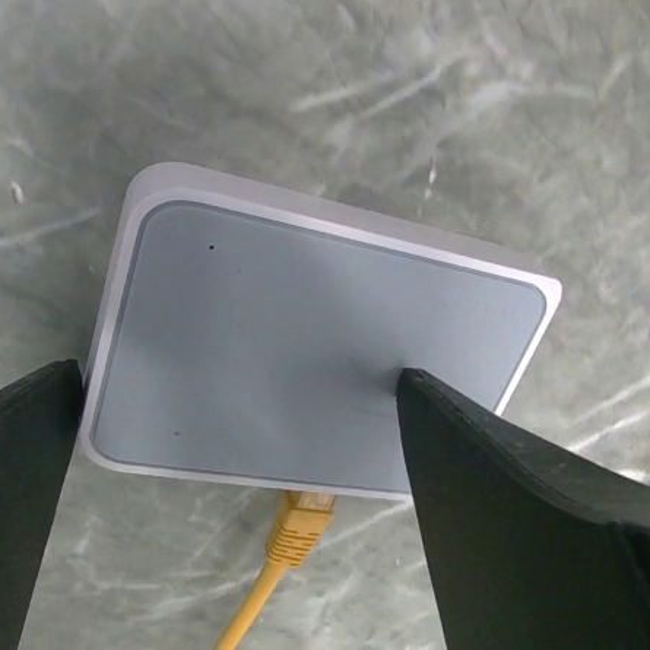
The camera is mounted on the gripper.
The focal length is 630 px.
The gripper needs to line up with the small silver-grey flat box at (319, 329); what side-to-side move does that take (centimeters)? right 1.9 cm
